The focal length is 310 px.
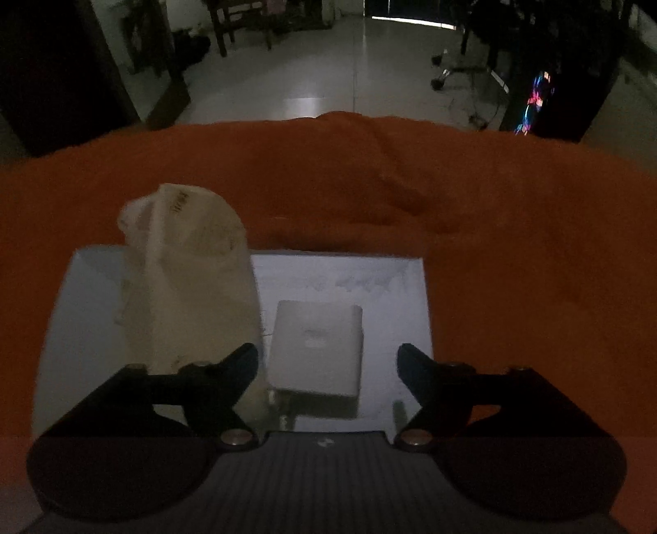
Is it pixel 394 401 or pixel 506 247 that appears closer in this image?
pixel 394 401

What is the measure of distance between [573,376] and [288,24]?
2572 millimetres

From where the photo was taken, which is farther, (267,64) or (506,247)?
(267,64)

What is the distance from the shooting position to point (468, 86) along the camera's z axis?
4.053 ft

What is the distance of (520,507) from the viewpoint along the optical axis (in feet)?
0.110

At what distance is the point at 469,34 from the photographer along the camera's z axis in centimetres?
127.8

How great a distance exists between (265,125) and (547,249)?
0.390 meters

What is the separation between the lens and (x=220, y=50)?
1.575 metres

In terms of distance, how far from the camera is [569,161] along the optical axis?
1.092 feet

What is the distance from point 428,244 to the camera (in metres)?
0.288

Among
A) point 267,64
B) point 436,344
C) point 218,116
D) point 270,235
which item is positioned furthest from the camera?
point 267,64

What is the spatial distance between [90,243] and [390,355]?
37.8 cm

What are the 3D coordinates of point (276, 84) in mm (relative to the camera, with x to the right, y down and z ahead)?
(-283, -995, 1307)

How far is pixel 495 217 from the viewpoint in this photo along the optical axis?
300 mm

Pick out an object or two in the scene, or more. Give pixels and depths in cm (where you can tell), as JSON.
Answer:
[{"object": "white plug adapter", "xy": [316, 349], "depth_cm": 18.9}, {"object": "tissue pack", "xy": [189, 271]}, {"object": "orange cloth", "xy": [493, 214], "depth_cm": 30.1}]

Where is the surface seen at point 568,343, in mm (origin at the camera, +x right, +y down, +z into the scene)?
(236, 62, 237)

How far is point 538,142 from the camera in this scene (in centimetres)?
34.8

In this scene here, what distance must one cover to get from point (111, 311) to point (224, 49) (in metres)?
2.162
